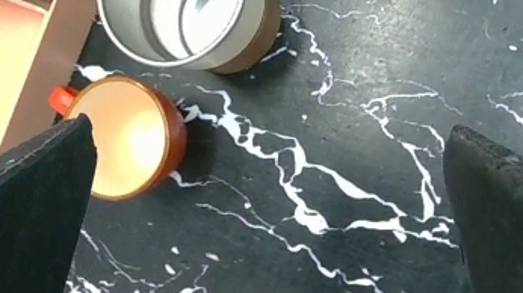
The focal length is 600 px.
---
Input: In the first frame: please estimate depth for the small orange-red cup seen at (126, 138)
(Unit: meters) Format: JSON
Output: {"estimate_m": 0.316}
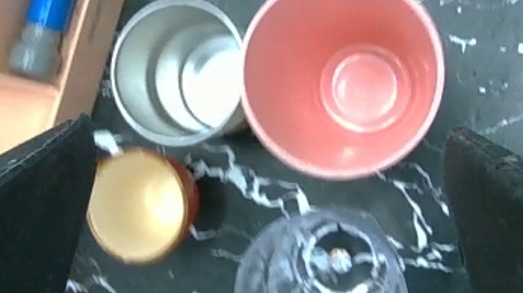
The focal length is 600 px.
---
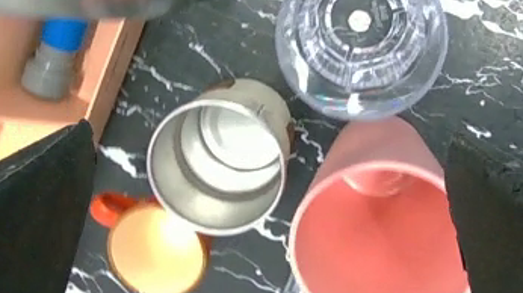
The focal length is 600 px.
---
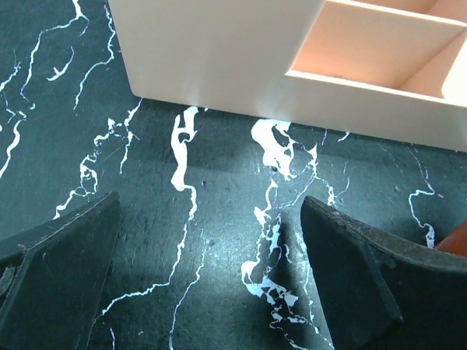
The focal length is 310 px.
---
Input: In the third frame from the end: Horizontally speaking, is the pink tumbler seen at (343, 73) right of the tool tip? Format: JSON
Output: {"estimate": true}
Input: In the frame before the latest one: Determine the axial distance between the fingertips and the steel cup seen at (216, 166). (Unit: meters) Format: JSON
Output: {"estimate_m": 0.124}
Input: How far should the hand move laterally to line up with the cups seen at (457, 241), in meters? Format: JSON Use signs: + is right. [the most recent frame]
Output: {"right_m": 0.113}
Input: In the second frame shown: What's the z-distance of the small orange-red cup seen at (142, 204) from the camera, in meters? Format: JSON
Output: {"estimate_m": 0.346}
